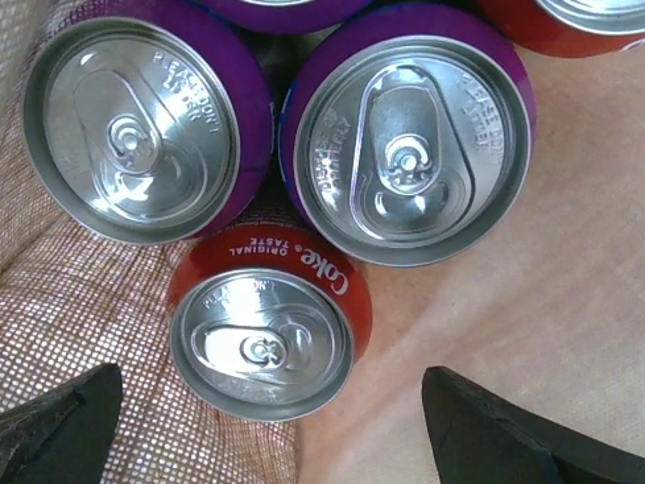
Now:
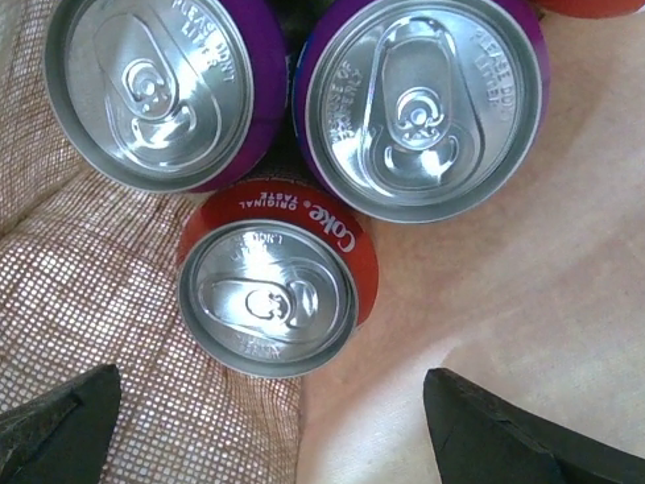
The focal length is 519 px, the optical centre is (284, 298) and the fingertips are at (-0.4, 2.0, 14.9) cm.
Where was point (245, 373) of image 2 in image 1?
[238, 416]
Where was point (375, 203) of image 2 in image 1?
[368, 247]
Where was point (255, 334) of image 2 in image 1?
[250, 379]
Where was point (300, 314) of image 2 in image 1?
[295, 358]
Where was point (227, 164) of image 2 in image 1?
[216, 213]
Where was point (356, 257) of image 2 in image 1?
[350, 299]
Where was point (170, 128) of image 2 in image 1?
[155, 180]
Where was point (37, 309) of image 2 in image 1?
[23, 348]
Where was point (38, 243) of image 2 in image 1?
[21, 294]
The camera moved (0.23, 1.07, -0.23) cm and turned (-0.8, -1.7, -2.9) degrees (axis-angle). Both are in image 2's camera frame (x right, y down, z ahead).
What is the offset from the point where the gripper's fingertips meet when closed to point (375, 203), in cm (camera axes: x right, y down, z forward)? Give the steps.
Same point in image 1: (368, 247)
Lens distortion: small
Without the rotation = (368, 247) rotated by (0.8, 1.7, 2.9) degrees = (387, 244)
Parallax in y = 244 - 203 = 41 px
Pixels from centre = 244 - 298 = -54 px
Depth = (focal length · move down - pixels from centre · move ahead) / parallax = (519 · 1.07 - (-54) · (-0.23)) / 41 = (555.33 - 12.42) / 41 = 542.91 / 41 = 13.2 cm
Right of the camera = (x - centre x) · depth / focal length = (375 - 284) · 13.2 / 519 = 2.3 cm
Down from the camera = (y - centre y) · depth / focal length = (203 - 298) · 13.2 / 519 = -2.4 cm
Offset = (right, down, depth) - fingertips = (2.3, -2.4, 13.2) - (-0.4, 2.0, 14.9) = (2.7, -4.4, -1.7) cm
Between the fingers? no
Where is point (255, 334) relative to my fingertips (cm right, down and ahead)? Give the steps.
Same point in image 1: (250, 379)
Lens distortion: small
Without the rotation = (250, 379) rotated by (0.8, 1.7, 2.9) degrees = (262, 370)
Parallax in y = 370 - 334 = 36 px
Pixels from centre = 370 - 298 = 72 px
Depth = (focal length · move down - pixels from centre · move ahead) / parallax = (519 · 1.07 - 72 · (-0.23)) / 36 = (555.33 - (-16.56)) / 36 = 571.89 / 36 = 15.9 cm
Right of the camera = (x - centre x) · depth / focal length = (255 - 284) · 15.9 / 519 = -0.9 cm
Down from the camera = (y - centre y) · depth / focal length = (334 - 298) · 15.9 / 519 = 1.1 cm
Offset = (right, down, depth) - fingertips = (-0.9, 1.1, 15.9) - (-0.4, 2.0, 14.9) = (-0.5, -0.9, 1.0) cm
Between the fingers? maybe
